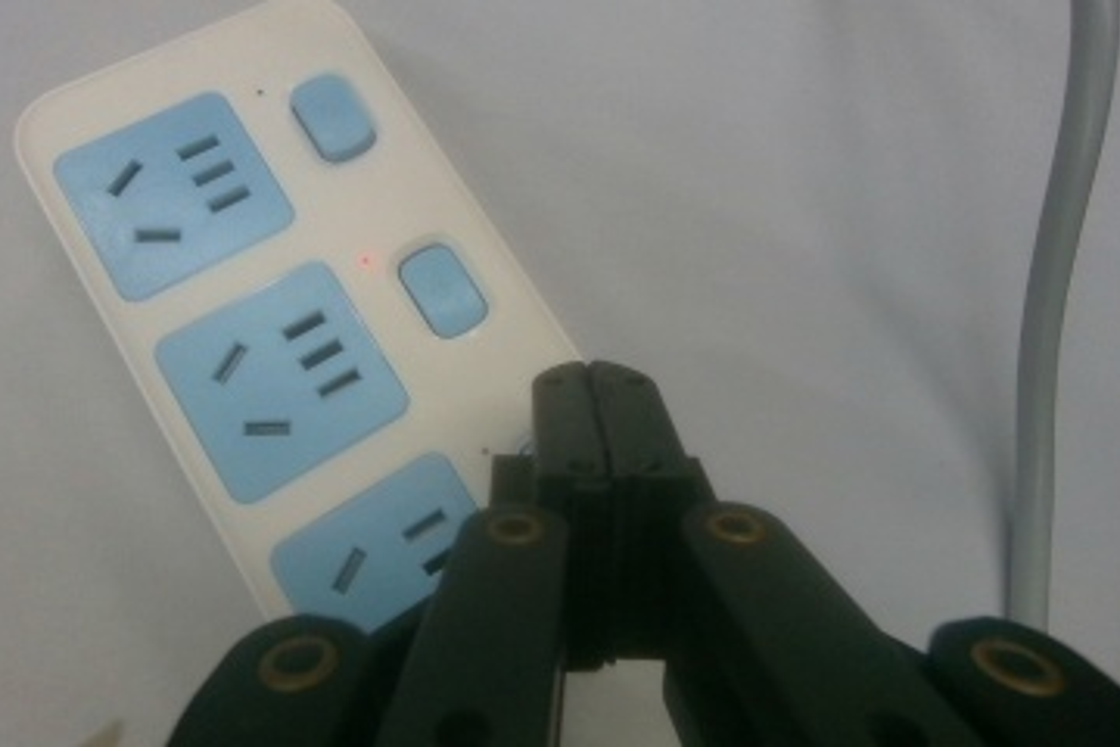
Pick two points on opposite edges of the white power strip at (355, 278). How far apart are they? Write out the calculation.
Real size ~ 6.8 cm
Endpoints: (146, 398), (479, 209)
Apparent size = sqrt((479 - 146)**2 + (398 - 209)**2) = 383 px
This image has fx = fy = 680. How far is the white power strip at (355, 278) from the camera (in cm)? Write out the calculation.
Depth = focal length * real size / apparent size = 680 * 6.8 / 383 = 12.1 cm
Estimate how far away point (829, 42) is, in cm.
18.8
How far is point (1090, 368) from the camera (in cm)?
17.4
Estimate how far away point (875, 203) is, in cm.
17.7
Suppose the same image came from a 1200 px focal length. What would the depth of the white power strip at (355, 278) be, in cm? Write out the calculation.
Depth = focal length * real size / apparent size = 1200 * 6.8 / 383 = 21.3 cm
